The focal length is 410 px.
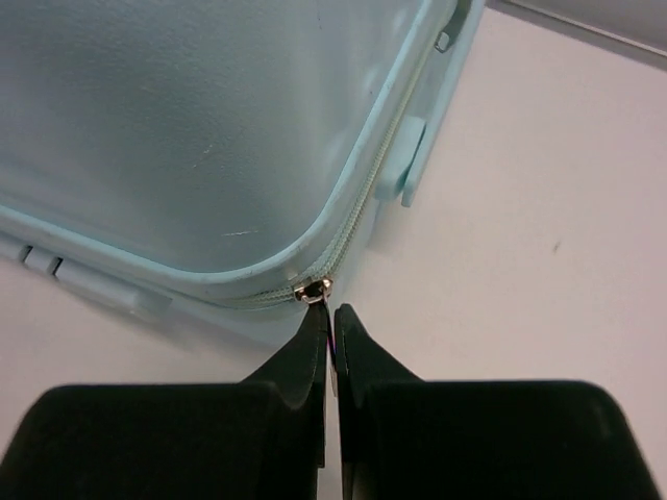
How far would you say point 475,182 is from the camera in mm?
303

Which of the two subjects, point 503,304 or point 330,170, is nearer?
point 330,170

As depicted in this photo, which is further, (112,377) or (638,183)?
(638,183)

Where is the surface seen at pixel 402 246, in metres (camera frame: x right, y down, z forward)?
(0.042, -0.006, 0.280)

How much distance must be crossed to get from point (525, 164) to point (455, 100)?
0.079m

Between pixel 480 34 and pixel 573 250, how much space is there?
0.224 metres

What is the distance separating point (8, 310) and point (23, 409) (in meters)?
0.067

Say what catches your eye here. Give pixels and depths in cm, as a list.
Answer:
- zip track [365,198]: 16.2 cm

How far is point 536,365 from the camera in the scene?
0.246 meters

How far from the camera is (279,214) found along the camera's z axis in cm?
12.7

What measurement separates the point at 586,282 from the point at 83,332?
0.326 metres

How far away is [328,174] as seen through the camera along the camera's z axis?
0.462 ft

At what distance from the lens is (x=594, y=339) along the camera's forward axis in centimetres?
25.3

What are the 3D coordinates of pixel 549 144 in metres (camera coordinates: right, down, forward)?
(0.164, -0.087, 0.320)

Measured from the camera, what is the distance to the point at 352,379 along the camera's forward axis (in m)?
0.081

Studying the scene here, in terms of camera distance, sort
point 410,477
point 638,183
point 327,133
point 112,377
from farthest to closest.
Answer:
point 638,183, point 112,377, point 327,133, point 410,477

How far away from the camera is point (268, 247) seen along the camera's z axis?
0.426ft

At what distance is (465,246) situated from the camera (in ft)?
0.920
